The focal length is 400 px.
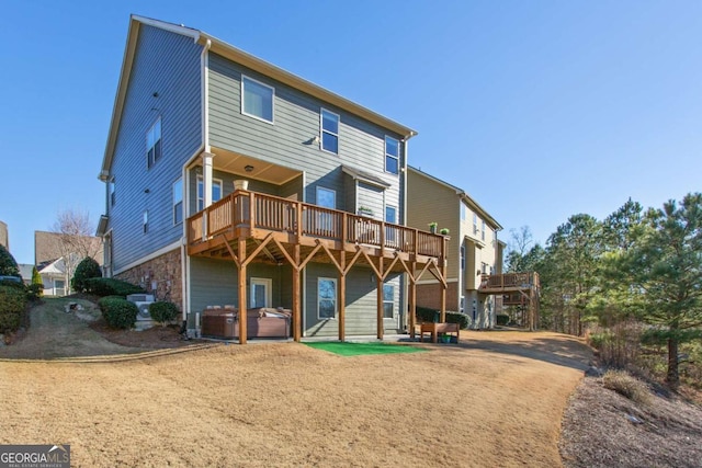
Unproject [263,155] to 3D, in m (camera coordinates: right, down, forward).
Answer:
(-2.77, -2.51, 12.54)

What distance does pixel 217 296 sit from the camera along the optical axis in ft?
39.7

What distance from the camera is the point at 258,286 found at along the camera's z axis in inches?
532

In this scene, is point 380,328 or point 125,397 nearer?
point 125,397

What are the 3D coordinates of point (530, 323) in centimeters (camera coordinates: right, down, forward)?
(1167, 585, 2572)

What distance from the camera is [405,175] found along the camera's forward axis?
17422 mm

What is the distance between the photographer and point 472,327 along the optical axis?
84.4 ft

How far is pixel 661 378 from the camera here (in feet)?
51.8

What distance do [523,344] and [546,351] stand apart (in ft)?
4.78

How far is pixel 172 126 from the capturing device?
13.5 metres

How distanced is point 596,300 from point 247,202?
1597 cm

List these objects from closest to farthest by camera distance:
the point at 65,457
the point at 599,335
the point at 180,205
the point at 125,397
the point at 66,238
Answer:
the point at 65,457, the point at 125,397, the point at 180,205, the point at 599,335, the point at 66,238

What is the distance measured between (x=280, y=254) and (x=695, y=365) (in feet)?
61.8

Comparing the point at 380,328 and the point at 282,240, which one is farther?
the point at 380,328

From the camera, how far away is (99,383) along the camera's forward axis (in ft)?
19.2

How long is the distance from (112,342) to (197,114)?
6.64 meters

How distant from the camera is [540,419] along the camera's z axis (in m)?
6.10

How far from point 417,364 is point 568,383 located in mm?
3583

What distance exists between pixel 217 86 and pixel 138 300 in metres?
7.38

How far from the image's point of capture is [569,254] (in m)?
32.4

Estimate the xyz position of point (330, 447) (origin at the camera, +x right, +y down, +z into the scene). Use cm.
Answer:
(-22, 233, 430)

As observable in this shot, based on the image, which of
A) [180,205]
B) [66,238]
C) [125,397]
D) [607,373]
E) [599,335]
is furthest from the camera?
[66,238]

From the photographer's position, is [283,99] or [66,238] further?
[66,238]
